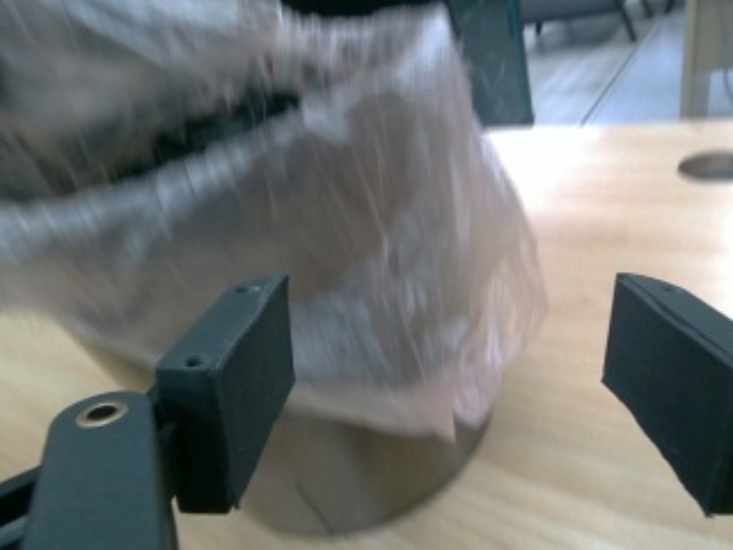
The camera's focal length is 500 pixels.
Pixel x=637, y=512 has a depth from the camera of 0.170 meters.
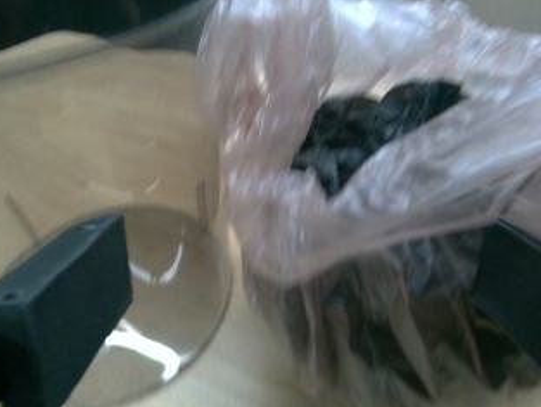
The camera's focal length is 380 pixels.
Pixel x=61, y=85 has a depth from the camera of 0.464 meters.
